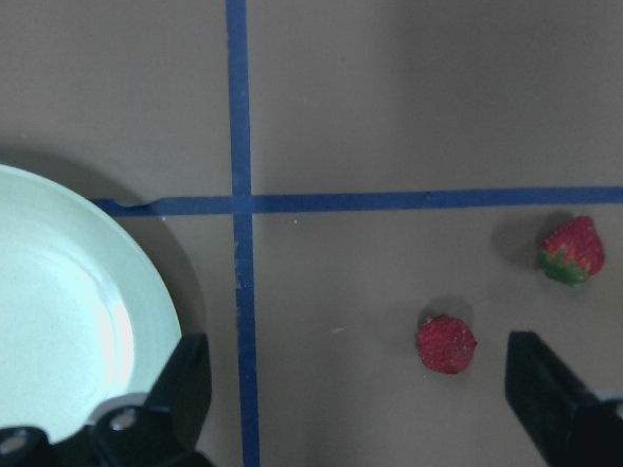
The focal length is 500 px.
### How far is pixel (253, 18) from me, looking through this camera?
It's about 23.7 centimeters away.

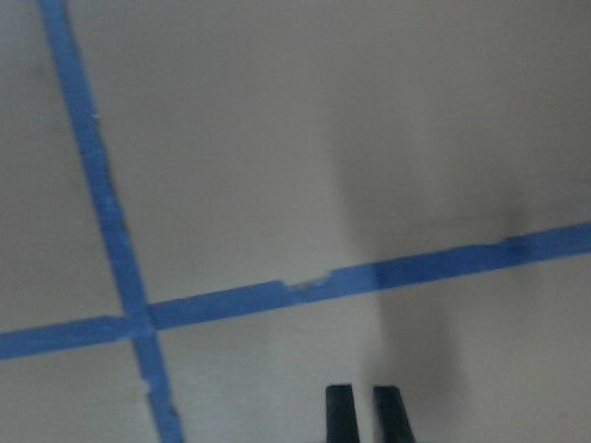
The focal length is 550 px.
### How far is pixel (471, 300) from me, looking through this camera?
It's about 18.2 centimeters away.

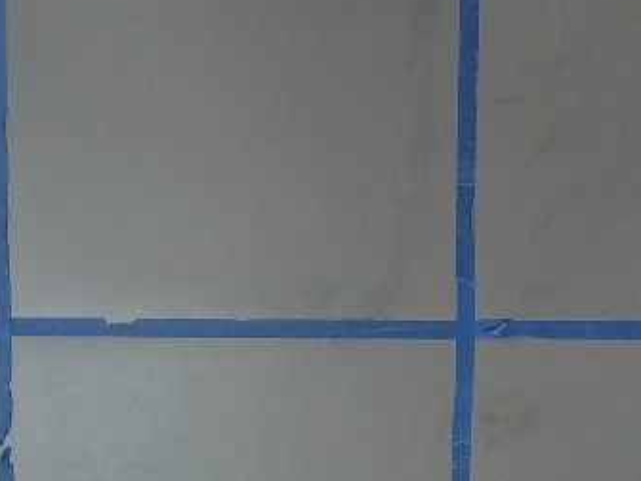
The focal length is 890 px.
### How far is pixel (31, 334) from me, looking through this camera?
It's about 47.2 centimeters away.

